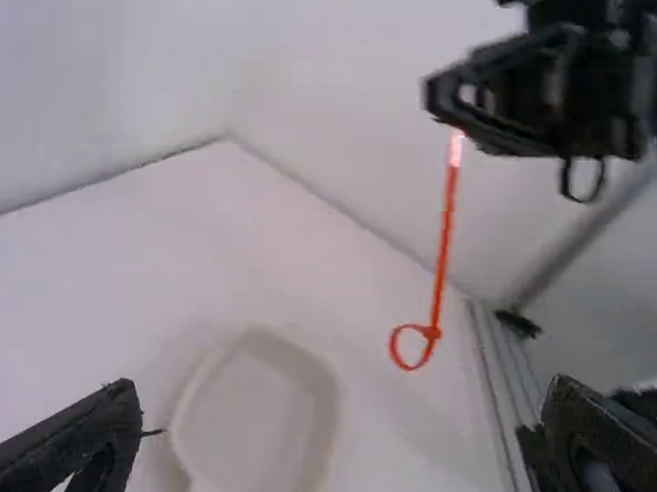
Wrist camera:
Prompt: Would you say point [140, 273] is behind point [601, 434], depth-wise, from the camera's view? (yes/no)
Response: Yes

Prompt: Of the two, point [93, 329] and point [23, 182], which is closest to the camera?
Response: Point [93, 329]

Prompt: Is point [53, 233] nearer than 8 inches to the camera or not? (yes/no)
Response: No

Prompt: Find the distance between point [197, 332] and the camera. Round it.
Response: 18 inches

